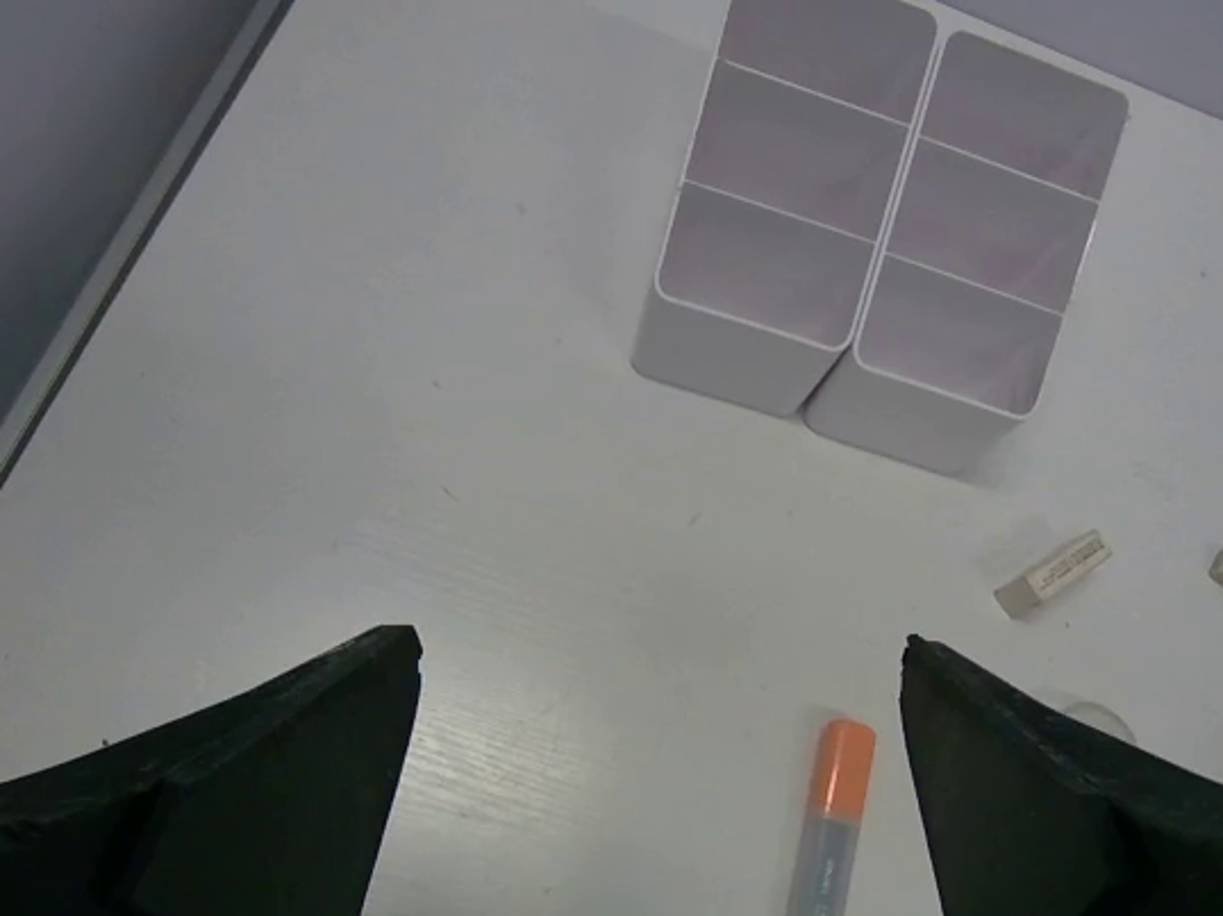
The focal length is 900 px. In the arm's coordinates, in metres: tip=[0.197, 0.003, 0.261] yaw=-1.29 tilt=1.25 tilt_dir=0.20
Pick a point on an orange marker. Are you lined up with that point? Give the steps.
Orange marker: pixel (844, 751)
Going straight down, the gripper lands at: (537, 794)
Error right in the image ~ 0.133 m
Error up in the image ~ 0.021 m
Image right, in the arm's axes = (cos(yaw), sin(yaw)) = (cos(-1.29), sin(-1.29)) = (0.277, -0.961)
Image up, in the arm's axes = (-sin(yaw), cos(yaw)) = (0.961, 0.277)
Move = error right * image right + error up * image up = 0.133 * (0.277, -0.961) + 0.021 * (0.961, 0.277) = (0.057, -0.122) m
Target = tip + move = (0.197, 0.003) + (0.057, -0.122) = (0.254, -0.119) m
Distance to move = sqrt(0.057**2 + (-0.122)**2) = 0.135 m
Lined up (within 0.02 m)? 0.135 >= 0.02, so no
